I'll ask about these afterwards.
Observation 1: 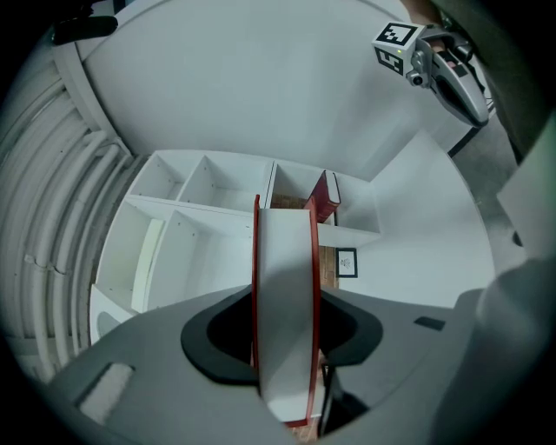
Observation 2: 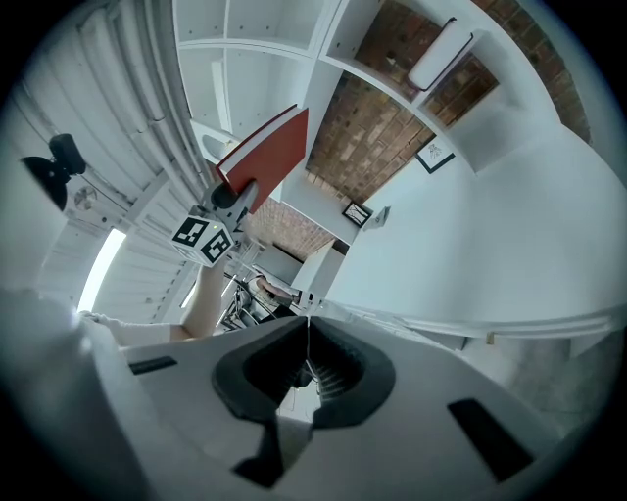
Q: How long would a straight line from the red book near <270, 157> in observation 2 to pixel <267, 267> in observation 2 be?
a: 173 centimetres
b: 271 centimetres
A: b: 271 centimetres
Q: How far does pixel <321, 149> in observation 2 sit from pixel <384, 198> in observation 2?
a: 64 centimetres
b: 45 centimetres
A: b: 45 centimetres
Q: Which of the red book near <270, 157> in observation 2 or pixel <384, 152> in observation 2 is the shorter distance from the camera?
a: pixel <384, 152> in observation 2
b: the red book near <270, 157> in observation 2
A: b: the red book near <270, 157> in observation 2
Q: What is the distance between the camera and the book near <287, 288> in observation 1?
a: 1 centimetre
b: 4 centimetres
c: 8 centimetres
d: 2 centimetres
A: c: 8 centimetres
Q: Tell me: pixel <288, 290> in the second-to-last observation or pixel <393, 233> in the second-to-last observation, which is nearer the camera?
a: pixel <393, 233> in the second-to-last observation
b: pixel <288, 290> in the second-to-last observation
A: b: pixel <288, 290> in the second-to-last observation
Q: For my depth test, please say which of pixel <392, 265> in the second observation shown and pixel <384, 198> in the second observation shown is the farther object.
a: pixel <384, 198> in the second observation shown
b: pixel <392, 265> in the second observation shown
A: a: pixel <384, 198> in the second observation shown
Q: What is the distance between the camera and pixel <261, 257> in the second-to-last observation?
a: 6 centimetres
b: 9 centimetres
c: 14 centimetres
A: b: 9 centimetres
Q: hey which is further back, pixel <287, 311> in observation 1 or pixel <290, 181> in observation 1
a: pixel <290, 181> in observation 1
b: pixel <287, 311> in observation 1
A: a: pixel <290, 181> in observation 1
